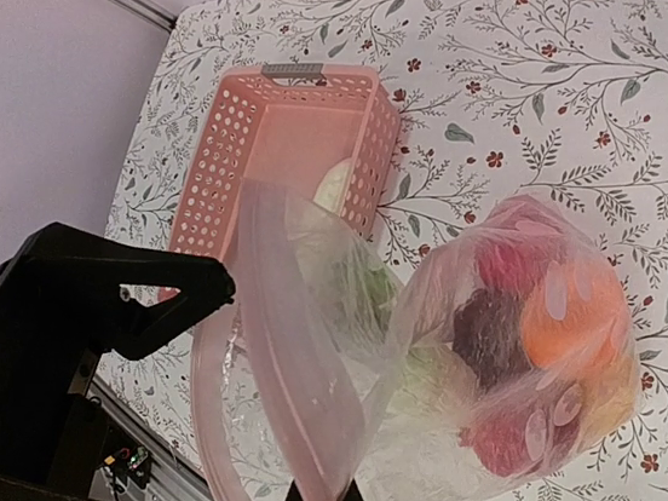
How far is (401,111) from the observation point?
1.362 feet

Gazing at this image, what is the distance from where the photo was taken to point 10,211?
549mm

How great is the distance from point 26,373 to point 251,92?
0.427 metres

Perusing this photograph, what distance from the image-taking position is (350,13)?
465 mm

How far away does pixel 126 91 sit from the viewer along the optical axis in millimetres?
687

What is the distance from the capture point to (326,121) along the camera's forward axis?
45.7 cm

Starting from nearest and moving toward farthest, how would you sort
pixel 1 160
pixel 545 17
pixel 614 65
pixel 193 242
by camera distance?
1. pixel 614 65
2. pixel 545 17
3. pixel 193 242
4. pixel 1 160

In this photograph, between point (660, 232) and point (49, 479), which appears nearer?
point (49, 479)

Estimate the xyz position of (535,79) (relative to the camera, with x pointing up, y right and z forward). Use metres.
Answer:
(0.167, 0.197, 0.348)

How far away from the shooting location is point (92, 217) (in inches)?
27.41

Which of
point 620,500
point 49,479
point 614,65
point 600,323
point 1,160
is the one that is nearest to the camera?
point 49,479

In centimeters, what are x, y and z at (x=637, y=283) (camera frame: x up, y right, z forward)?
(-2.7, 25.8, 28.6)

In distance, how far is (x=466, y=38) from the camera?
0.387 m

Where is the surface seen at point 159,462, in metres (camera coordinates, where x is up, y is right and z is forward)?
(-0.323, -0.264, 0.533)

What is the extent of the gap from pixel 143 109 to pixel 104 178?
15.4cm

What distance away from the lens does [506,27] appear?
1.203 ft

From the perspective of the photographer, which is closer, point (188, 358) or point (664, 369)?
point (664, 369)

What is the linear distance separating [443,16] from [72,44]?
24.09 inches

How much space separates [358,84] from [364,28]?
5.65 inches

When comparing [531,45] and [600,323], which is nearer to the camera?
[600,323]

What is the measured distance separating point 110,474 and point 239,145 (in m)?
0.615

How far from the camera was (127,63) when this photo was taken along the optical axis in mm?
669

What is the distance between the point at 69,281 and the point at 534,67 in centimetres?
41.6
